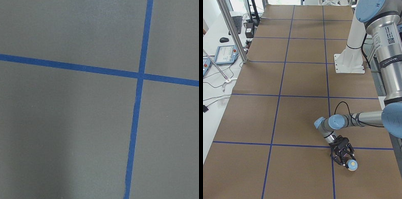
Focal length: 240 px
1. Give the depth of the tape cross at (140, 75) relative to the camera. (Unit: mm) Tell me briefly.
392 millimetres, roughly.
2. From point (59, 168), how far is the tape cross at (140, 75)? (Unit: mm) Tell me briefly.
My estimate is 202 millimetres.
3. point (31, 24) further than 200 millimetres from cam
Yes.
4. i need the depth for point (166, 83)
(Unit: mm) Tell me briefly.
Approximately 393 millimetres.
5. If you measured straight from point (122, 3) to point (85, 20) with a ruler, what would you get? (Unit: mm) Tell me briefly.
roughly 69 millimetres
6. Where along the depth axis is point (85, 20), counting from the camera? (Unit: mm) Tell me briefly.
Estimated at 394 millimetres.
